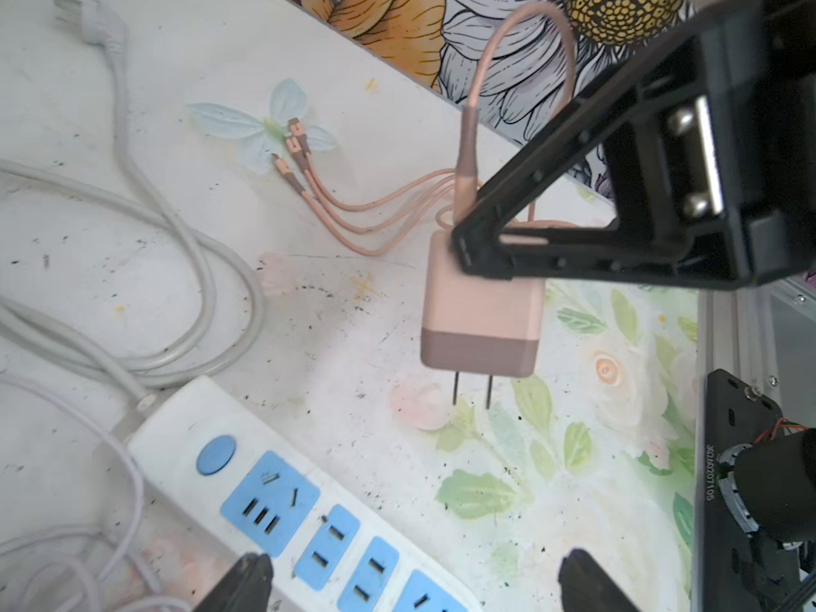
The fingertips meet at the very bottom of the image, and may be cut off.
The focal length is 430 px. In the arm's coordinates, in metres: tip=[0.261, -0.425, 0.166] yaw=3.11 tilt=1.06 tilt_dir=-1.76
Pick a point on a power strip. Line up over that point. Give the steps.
Power strip: at (352, 573)
Spot straight below the gripper: (334, 608)
Gap right in the image ~ 0.008 m
Gap up in the image ~ 0.014 m
Image right, in the arm's axes = (cos(yaw), sin(yaw)) = (cos(3.11), sin(3.11)) = (-1.000, 0.032)
Image up, in the arm's axes = (-sin(yaw), cos(yaw)) = (-0.032, -1.000)
Move = gap right * image right + gap up * image up = 0.008 * (-1.000, 0.032) + 0.014 * (-0.032, -1.000) = (-0.008, -0.014) m
Goal = tip + move = (0.261, -0.425) + (-0.008, -0.014) = (0.253, -0.439) m
Length of the move = sqrt((-0.008)**2 + (-0.014)**2) = 0.016 m
Already lined up (within 0.02 m)? 0.016 < 0.02, so yes
